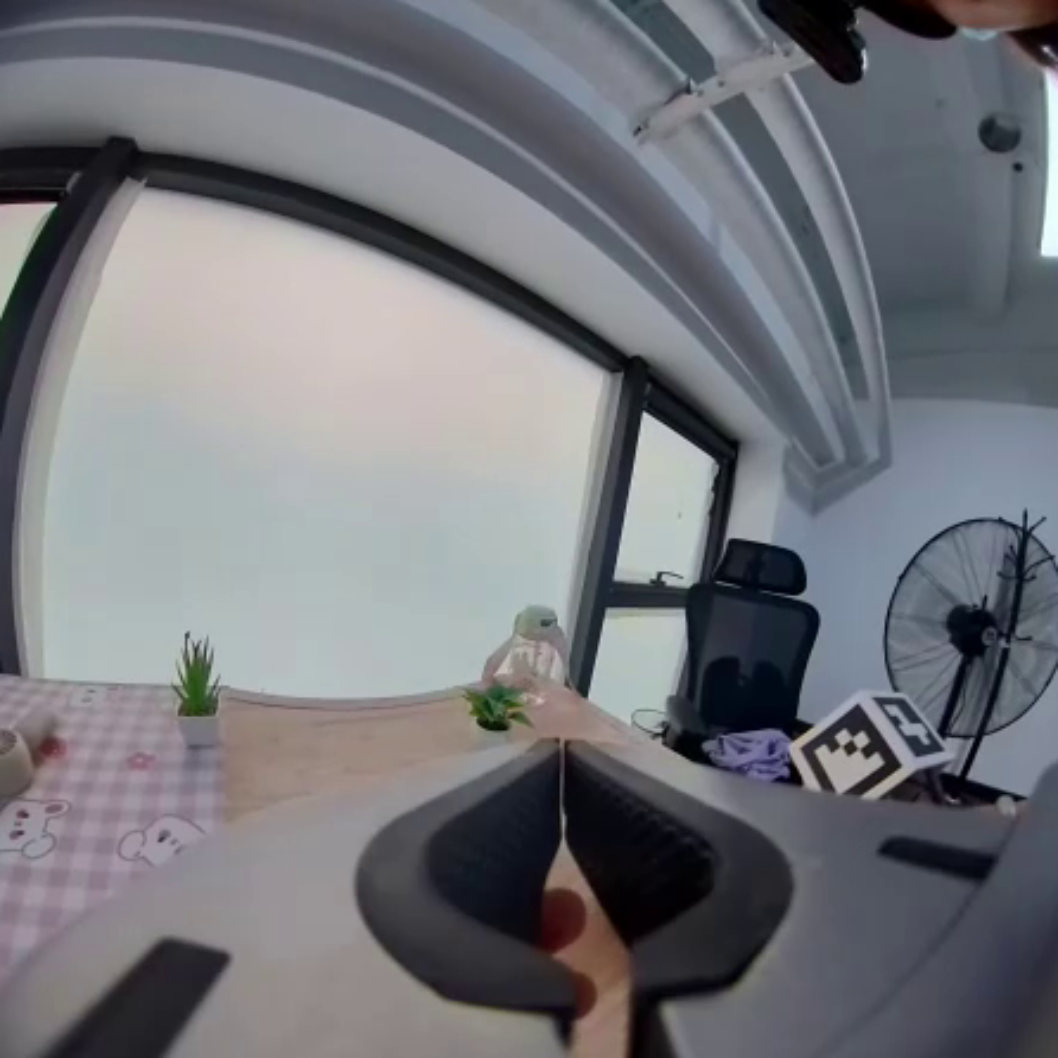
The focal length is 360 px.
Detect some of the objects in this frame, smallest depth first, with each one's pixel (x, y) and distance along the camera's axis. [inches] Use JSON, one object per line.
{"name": "green potted plant", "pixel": [494, 708], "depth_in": 19.0}
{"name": "purple cloth", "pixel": [760, 755], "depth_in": 38.7}
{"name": "black office chair", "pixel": [750, 644], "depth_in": 45.9}

